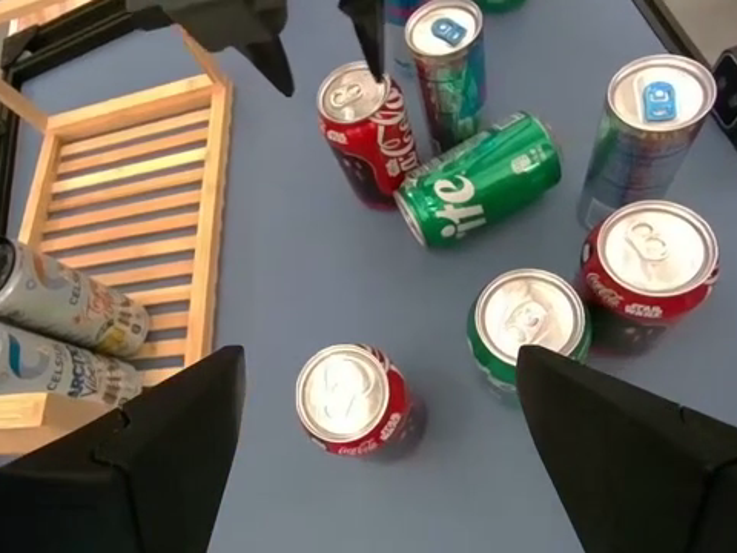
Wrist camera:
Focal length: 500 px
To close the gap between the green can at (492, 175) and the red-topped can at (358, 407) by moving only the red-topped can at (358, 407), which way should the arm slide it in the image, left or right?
right
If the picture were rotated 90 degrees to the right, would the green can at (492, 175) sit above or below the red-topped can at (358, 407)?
below
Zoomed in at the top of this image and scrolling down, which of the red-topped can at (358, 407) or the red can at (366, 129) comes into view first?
the red can
